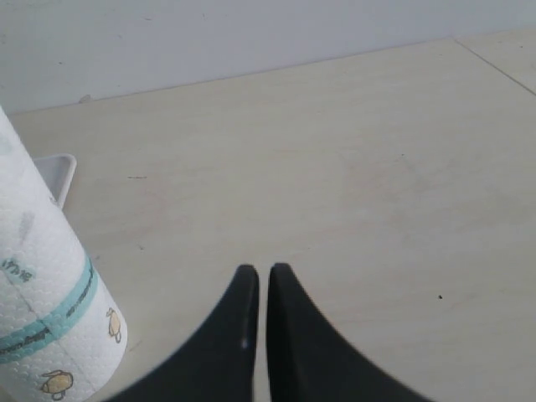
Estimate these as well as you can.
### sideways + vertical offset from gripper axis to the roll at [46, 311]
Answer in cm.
12.0 to the left / 7.5 down

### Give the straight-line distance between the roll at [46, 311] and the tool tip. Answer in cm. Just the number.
16.9

